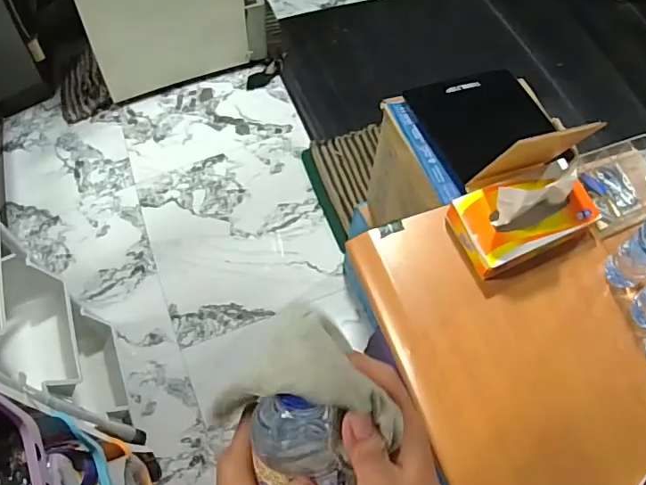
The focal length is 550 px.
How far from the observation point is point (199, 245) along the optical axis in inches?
65.73

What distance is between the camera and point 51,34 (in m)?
2.115

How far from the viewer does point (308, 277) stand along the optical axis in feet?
5.316

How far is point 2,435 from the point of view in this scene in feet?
2.180

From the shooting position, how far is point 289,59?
6.357ft

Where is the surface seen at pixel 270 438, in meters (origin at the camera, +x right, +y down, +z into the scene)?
(-0.033, 0.119, 0.319)

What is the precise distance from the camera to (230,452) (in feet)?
1.190

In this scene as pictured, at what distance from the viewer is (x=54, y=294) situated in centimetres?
110.2

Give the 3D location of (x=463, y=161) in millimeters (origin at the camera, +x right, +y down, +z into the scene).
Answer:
(249, -147, 949)

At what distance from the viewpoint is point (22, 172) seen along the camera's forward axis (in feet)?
5.803

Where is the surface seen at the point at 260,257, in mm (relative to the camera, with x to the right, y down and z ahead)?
(-188, 45, 1638)

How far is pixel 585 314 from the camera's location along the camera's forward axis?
761 millimetres
